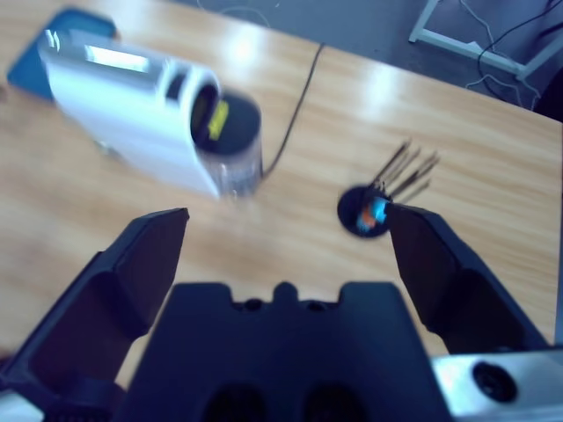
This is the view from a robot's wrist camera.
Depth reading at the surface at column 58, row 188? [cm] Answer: Measured from the camera, the surface at column 58, row 188 is 49.5 centimetres away.
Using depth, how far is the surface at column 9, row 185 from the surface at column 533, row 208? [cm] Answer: The straight-line distance between the surface at column 9, row 185 and the surface at column 533, row 208 is 105.1 centimetres.
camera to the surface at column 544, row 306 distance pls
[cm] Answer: From the lens, the surface at column 544, row 306 is about 48.0 centimetres away.
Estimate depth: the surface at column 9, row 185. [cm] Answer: From the viewpoint of this photo, the surface at column 9, row 185 is 49.1 centimetres away.
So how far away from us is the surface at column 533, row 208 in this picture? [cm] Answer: The camera sees the surface at column 533, row 208 at a depth of 52.8 centimetres.
